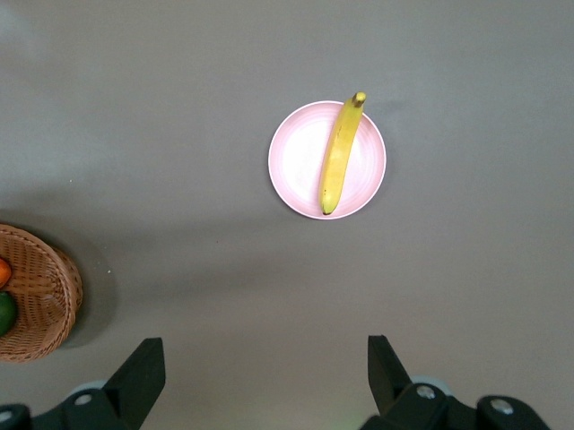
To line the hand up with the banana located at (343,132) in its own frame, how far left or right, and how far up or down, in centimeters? Right 10.1 centimeters, up 14.7 centimeters
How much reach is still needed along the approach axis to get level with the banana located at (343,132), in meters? 0.402 meters
